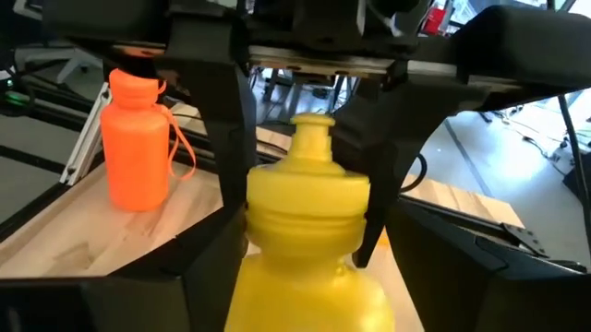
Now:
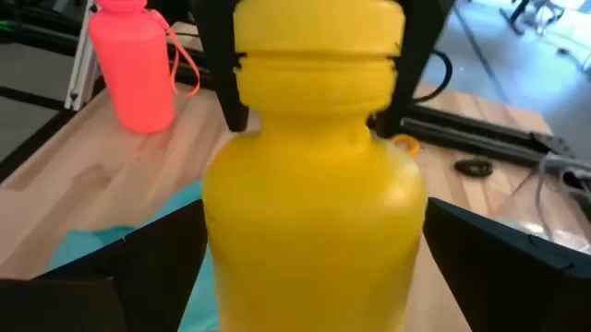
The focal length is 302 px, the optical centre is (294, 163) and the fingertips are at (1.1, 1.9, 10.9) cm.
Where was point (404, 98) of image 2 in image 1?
[373, 236]
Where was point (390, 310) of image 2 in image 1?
out of view
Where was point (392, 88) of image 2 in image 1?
[363, 233]
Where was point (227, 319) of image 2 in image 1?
out of view
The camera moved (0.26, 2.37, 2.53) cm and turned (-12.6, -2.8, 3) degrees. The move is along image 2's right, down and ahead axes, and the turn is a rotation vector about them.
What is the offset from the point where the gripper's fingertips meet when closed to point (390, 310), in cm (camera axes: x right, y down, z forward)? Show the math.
In image 1: out of view, so can't triangulate
Depth by eye ≈ 9.0 cm
Right of the camera = (x − centre x) × depth ÷ focal length = (390 − 294) × 9.0 ÷ 302 = 2.9 cm
Down from the camera = (y − centre y) × depth ÷ focal length = (310 − 163) × 9.0 ÷ 302 = 4.4 cm
From the fingertips = (right, down, depth) − fingertips = (2.9, 4.4, 9.0) − (1.1, 1.9, 10.9) = (1.8, 2.5, -1.9) cm
Is that point where the fingertips would close? maybe
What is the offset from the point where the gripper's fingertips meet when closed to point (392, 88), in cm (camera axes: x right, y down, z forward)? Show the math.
In image 1: (363, 233)
Lens distortion: small
Without the rotation = (363, 233) rotated by (12.6, 2.8, -3) degrees = (379, 162)
Shift in y = 162 − 88 = 74 px
Pixels from centre = 162 − 163 = -1 px
Depth = (focal length × move down − pixels from centre × move ahead) ÷ shift = (302 × 2.37 − (-1) × 2.53) ÷ 74 = (715.74 − (-2.53)) ÷ 74 = 718.27 ÷ 74 = 9.7 cm
Right of the camera = (x − centre x) × depth ÷ focal length = (392 − 294) × 9.7 ÷ 302 = 3.1 cm
Down from the camera = (y − centre y) × depth ÷ focal length = (88 − 163) × 9.7 ÷ 302 = -2.4 cm
From the fingertips = (right, down, depth) − fingertips = (3.1, -2.4, 9.7) − (1.1, 1.9, 10.9) = (2.0, -4.3, -1.2) cm
Is that point where the fingertips would close? no
